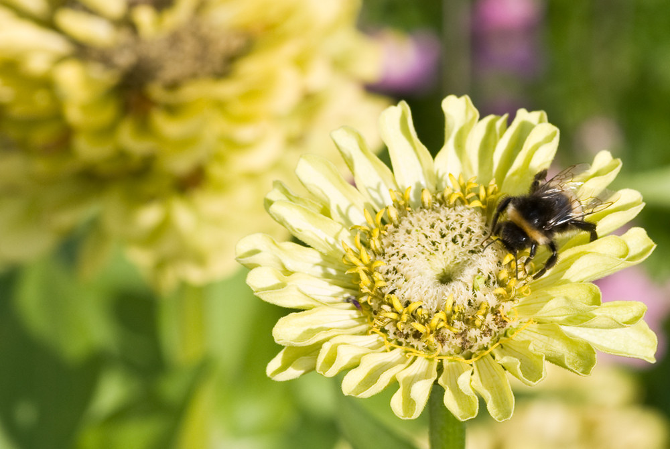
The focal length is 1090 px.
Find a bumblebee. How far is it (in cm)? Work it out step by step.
Position in the image: (544, 215)
Opposite edges: (501, 240), (587, 168)
Size in the image = sqrt((587 - 501)^2 + (240 - 168)^2) = 112 px
Physical size ≈ 1.6 cm
Distance from the camera = focal length * physical size / size in the image = 1090 * 1.6 / 112 = 15.6 cm
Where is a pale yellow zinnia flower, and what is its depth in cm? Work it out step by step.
Position in the image: (441, 267)
Opposite edges: (240, 261), (639, 261)
Size in the image = 639 - 240 = 399 px
Physical size ≈ 5.4 cm
Distance from the camera = focal length * physical size / size in the image = 1090 * 5.4 / 399 = 14.8 cm
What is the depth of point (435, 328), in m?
0.145
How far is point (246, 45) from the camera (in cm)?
20.3
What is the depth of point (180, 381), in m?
0.188
